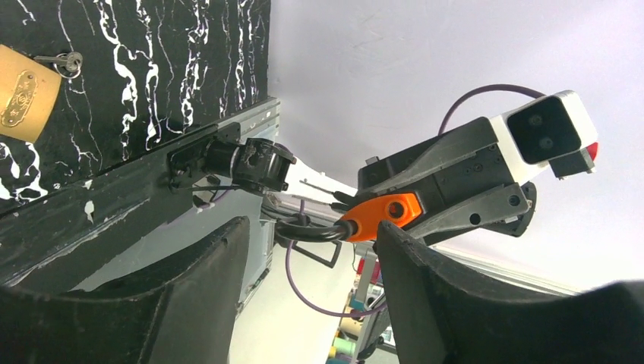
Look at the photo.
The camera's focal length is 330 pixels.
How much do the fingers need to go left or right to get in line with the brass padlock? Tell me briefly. Estimate: 9.3 in to the left.
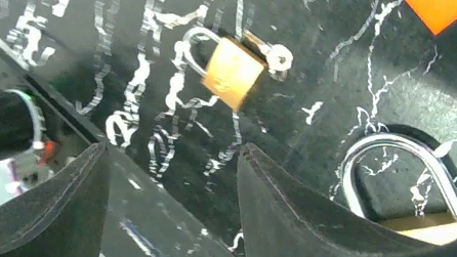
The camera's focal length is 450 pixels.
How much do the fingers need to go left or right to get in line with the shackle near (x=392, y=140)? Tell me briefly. Estimate: 4.7 in to the right.
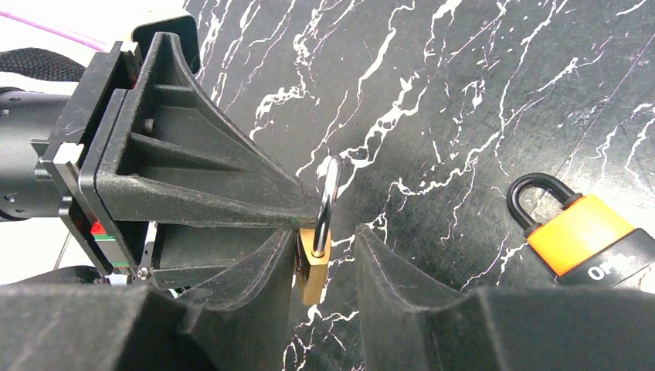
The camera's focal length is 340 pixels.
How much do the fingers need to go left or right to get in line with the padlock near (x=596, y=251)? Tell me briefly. Estimate: 5.7 in to the right.
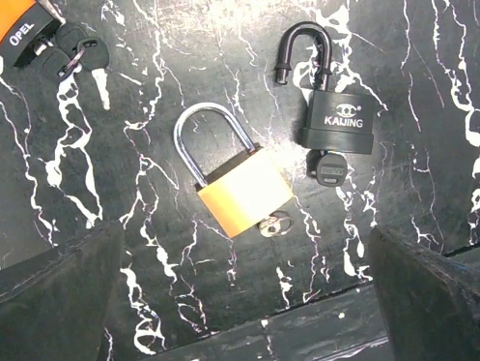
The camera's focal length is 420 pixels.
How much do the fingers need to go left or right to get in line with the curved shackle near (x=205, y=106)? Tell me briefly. Estimate: 1.3 in to the left.
